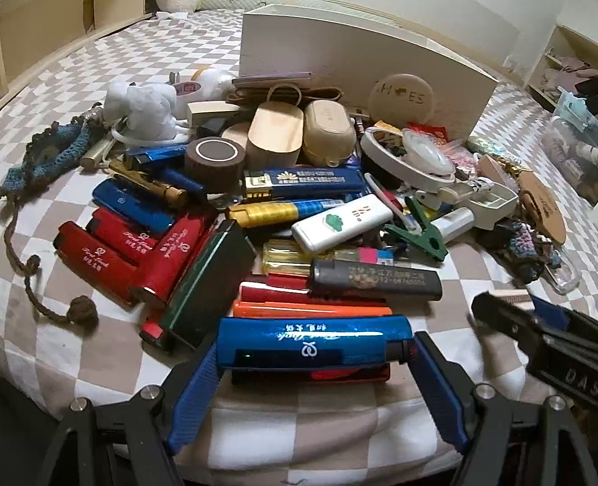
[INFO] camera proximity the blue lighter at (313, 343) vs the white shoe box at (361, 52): blue lighter
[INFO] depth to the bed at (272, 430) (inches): 4.1
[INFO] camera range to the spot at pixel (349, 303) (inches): 5.5
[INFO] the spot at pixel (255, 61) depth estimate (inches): 9.7
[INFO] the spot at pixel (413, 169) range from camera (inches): 7.3
